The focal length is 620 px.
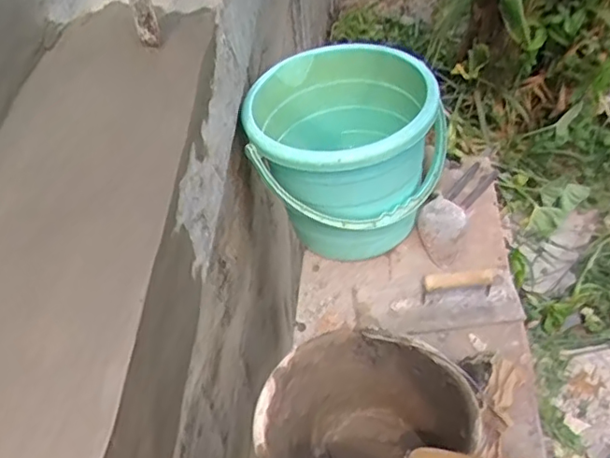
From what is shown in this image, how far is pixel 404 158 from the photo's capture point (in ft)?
3.053

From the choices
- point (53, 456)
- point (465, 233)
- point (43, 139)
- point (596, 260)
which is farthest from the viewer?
point (596, 260)

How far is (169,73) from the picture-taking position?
679 millimetres

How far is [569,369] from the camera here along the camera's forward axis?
231.2 centimetres

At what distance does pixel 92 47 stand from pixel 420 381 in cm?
56.9

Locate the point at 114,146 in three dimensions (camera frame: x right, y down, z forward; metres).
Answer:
(-0.184, -0.080, 0.595)

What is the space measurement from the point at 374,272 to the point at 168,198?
1.835 feet

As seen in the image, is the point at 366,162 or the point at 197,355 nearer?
the point at 197,355

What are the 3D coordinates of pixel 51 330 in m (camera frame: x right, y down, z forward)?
(-0.193, 0.077, 0.471)

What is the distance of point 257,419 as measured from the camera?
2.424 feet

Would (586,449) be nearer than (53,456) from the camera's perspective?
No

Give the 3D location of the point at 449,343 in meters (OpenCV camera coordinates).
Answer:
(0.219, 0.173, 0.933)

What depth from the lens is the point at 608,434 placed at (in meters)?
2.199

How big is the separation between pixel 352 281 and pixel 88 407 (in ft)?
2.150

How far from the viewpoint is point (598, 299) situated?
97.61 inches

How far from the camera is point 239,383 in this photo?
104.1 cm

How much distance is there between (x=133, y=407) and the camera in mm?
457

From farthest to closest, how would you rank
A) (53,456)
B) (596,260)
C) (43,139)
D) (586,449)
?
(596,260) → (586,449) → (43,139) → (53,456)

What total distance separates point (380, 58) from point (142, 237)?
0.703m

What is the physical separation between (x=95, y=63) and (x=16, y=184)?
0.190 meters

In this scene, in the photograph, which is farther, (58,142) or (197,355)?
(197,355)

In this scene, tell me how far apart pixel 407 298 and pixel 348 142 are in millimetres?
341

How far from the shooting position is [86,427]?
0.422 m
